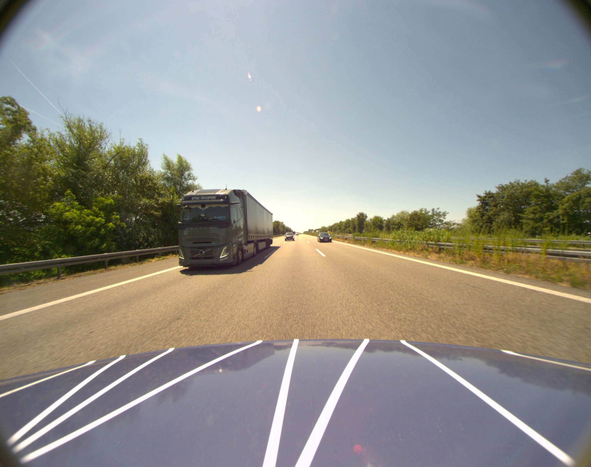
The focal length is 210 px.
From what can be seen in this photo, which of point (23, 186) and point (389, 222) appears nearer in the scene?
point (23, 186)

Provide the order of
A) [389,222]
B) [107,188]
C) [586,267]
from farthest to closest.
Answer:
1. [389,222]
2. [107,188]
3. [586,267]

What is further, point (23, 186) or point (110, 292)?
point (23, 186)

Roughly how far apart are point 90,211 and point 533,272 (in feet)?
68.1

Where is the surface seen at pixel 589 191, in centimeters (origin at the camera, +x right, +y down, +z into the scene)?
(3142, -475, 2223)

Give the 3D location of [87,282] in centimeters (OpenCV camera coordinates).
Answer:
(-815, 180, 808)

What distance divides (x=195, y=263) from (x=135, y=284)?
217 centimetres

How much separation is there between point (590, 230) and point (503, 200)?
851 cm

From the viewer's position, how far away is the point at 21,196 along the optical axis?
371 inches

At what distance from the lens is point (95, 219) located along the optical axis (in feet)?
41.7

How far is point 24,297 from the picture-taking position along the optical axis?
6230 millimetres

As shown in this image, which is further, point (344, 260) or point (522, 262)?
point (344, 260)

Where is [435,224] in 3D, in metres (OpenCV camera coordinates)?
(32.61, -2.69, 48.65)

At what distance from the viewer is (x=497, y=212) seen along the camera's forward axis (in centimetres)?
3156

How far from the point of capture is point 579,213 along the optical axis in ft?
75.9

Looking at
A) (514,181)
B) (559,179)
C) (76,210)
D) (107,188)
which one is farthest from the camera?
(514,181)

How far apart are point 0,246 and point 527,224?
152 feet

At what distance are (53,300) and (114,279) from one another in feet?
8.67

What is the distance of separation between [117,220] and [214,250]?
34.3 ft

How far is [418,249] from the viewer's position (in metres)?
12.9

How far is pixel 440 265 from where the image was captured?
30.1 ft

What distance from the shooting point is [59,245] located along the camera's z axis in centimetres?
999

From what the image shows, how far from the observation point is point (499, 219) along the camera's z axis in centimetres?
3061
